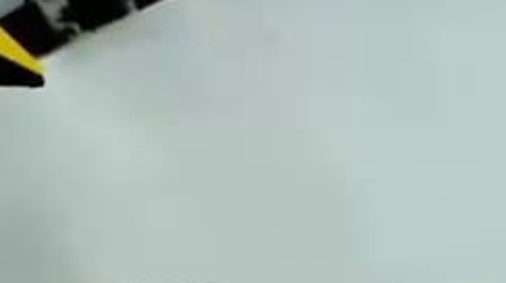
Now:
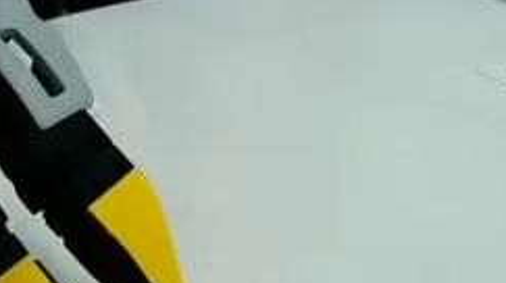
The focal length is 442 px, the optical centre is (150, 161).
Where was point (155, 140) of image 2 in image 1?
[312, 109]
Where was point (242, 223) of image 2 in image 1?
[434, 179]
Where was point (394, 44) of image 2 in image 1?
out of view
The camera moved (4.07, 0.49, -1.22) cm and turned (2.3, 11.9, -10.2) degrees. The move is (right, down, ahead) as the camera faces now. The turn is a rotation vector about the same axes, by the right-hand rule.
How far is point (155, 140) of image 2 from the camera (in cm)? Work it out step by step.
In image 1: (312, 109)
Lens distortion: too large to triangulate
Estimated depth ≈ 26.3 cm
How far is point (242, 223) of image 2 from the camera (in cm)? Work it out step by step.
In image 1: (434, 179)
Lens distortion: too large to triangulate
Estimated depth ≈ 19.3 cm
